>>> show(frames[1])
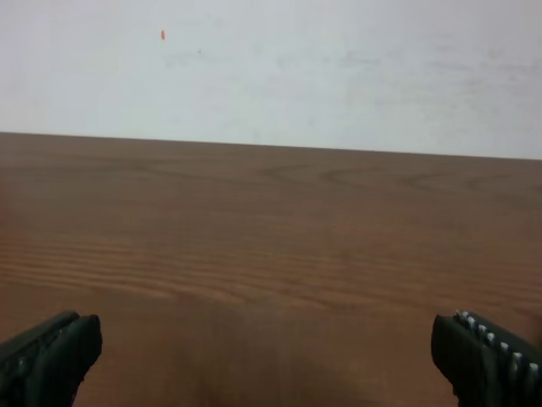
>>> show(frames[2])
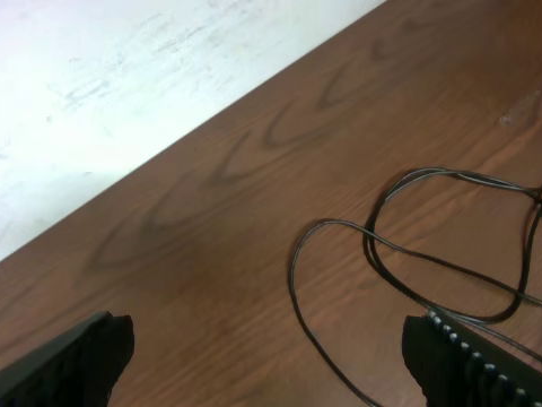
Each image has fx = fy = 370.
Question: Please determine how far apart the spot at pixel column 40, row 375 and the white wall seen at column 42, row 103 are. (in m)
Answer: 0.426 meters.

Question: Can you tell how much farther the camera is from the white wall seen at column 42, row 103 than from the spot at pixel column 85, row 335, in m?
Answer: 0.324 meters.

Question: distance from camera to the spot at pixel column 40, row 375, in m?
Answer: 0.063 meters.

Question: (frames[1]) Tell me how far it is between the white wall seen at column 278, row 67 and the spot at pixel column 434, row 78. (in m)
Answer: 0.237 meters.

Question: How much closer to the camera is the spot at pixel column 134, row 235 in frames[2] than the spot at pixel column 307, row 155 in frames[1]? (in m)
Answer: 0.103 meters.

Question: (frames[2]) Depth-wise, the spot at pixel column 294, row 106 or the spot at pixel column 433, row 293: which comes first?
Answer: The spot at pixel column 433, row 293.

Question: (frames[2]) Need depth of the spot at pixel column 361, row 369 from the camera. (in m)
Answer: 0.375 meters.

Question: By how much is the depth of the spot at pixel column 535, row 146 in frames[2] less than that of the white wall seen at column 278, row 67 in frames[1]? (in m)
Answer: 0.087 meters.

